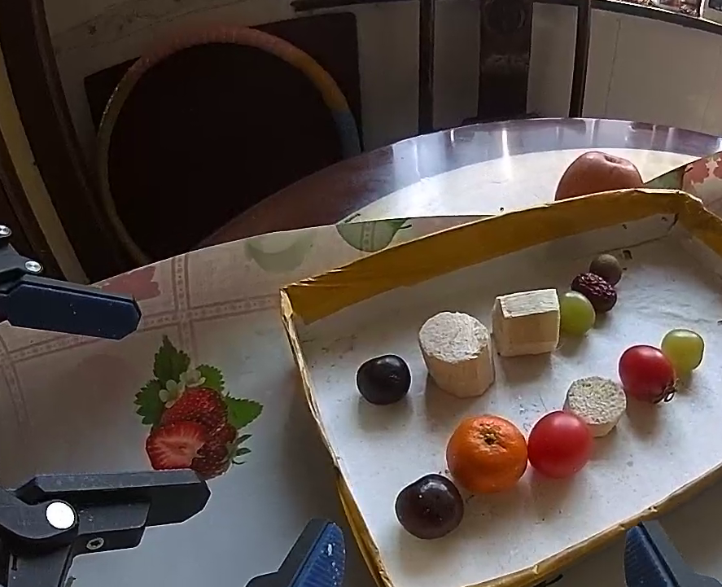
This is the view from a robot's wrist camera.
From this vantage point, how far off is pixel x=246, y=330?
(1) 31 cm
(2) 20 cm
(1) 31 cm
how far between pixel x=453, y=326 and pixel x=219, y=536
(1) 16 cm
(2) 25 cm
(1) 16 cm
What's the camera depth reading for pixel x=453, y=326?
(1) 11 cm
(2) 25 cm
(2) 25 cm
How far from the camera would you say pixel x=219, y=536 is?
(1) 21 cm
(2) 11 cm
(1) 21 cm
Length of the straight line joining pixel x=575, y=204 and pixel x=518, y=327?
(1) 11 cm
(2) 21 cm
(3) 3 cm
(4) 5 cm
(1) 11 cm
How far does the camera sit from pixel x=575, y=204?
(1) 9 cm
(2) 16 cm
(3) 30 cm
(3) 30 cm
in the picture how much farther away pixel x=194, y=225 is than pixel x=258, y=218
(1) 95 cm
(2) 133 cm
(1) 95 cm
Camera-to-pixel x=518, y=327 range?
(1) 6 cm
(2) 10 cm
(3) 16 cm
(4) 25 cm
(4) 25 cm
